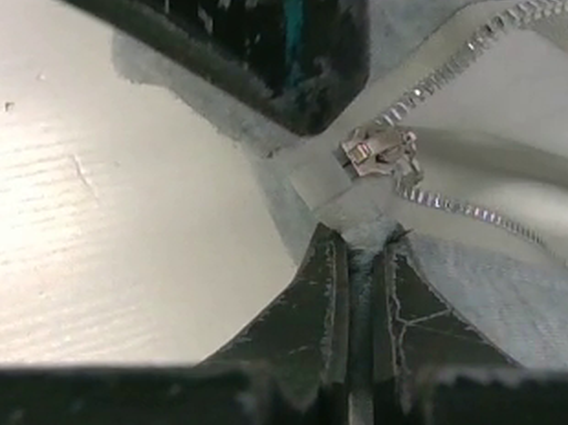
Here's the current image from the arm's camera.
1. Estimate the real-world distance between the spot at pixel (8, 374) and the zipper slider at (378, 151). Roughly is fine.
~104 mm
2. Is the spot at pixel (336, 242) located more distant from the camera compared to the spot at pixel (174, 277)? Write 1 for yes and 0 for no.
0
3. Tell me how far into the scene the spot at pixel (286, 301) sits, measured from the camera. Roughly is fine.
~102 mm
4. How much further from the camera does the spot at pixel (455, 98) appear to be than the spot at pixel (8, 374)? Roughly is fine.
~138 mm
5. How far do you reckon the spot at pixel (455, 98) is from the spot at pixel (286, 301)? Roughly is fine.
~94 mm
6. Please give distance of the spot at pixel (336, 242) from the spot at pixel (174, 277). Roughly is fine.
~95 mm
7. Estimate how far from the lens the spot at pixel (262, 195) is. Roughly is fine.
~218 mm
